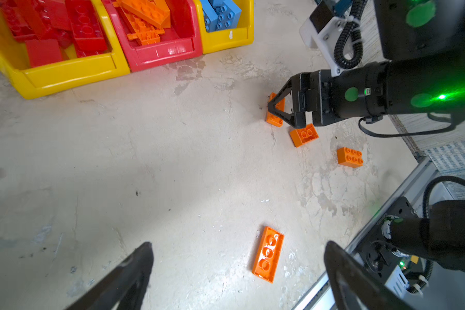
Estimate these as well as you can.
To get to the blue brick at <228, 12>, does the orange lego brick at <272, 238> need to travel up or down in the frame? Up.
In which horizontal direction in the image should the gripper be moved to increase its clearance from the orange lego brick at <272, 238>? Left.
Which way should the gripper move sideways to get away from the blue brick at <228, 12>, left or right? Right.
